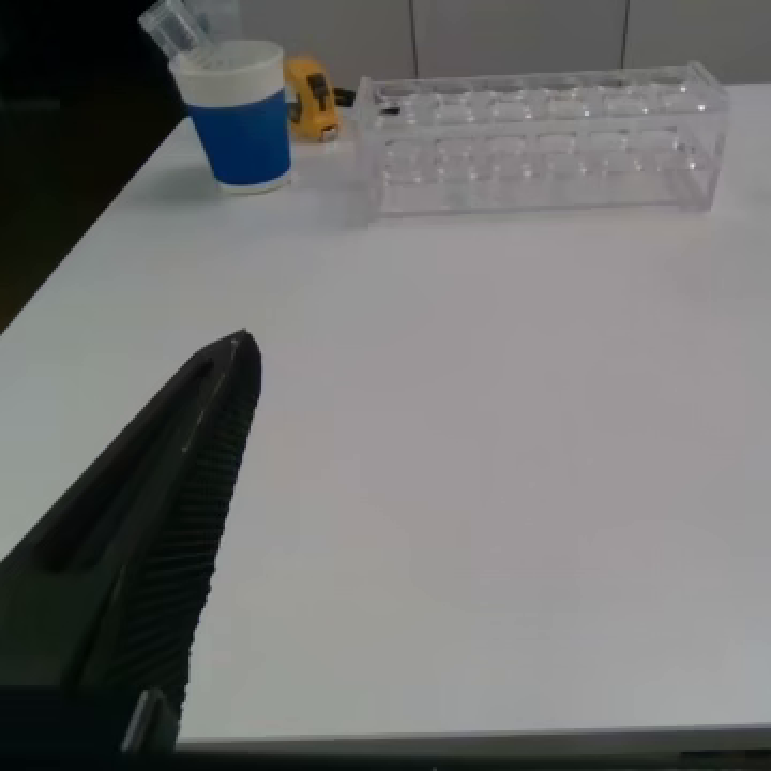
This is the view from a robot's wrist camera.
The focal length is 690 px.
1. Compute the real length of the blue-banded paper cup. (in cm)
Estimated 10.9 cm.
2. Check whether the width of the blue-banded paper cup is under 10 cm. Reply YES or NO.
YES.
